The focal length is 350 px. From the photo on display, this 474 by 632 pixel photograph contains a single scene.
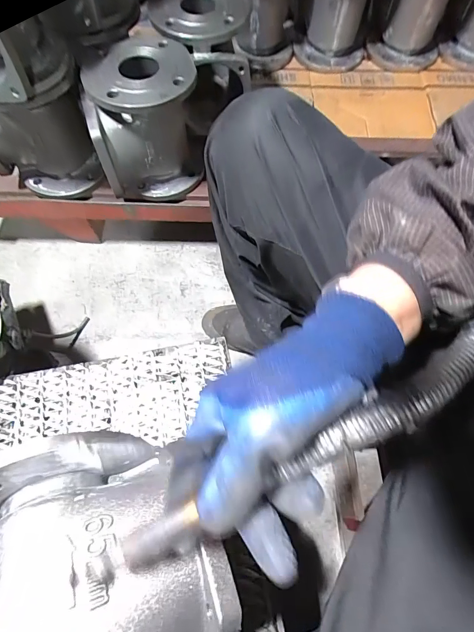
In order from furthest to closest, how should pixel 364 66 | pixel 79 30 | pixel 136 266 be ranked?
pixel 364 66
pixel 136 266
pixel 79 30

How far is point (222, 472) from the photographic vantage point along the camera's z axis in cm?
17.5

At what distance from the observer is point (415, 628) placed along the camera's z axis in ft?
0.779

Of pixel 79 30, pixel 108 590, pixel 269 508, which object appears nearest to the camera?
pixel 269 508

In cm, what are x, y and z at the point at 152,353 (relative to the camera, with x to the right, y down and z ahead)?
(-11.5, 5.1, 47.3)

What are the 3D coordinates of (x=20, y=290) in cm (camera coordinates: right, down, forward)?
(-45.6, -5.4, 73.2)

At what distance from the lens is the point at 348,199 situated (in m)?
0.323

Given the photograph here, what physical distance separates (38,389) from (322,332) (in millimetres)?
416

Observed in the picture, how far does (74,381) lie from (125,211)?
35.1 cm

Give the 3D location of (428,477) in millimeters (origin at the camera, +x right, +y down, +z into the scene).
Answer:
(155, 131, 283)

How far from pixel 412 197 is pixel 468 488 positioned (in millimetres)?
222

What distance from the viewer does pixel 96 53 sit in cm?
55.1

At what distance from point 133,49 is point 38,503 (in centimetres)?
60.9

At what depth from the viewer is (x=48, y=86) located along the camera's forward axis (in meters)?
0.503

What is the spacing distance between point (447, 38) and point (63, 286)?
3.554 feet

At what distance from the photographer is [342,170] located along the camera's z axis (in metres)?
0.320

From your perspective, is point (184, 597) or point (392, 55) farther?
point (392, 55)

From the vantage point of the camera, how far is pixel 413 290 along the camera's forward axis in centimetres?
21.7

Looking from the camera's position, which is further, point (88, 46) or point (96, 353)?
point (96, 353)

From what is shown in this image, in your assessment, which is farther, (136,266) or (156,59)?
(136,266)

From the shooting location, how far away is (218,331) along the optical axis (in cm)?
68.2

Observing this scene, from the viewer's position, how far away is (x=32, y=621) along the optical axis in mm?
223

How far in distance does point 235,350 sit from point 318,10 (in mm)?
741
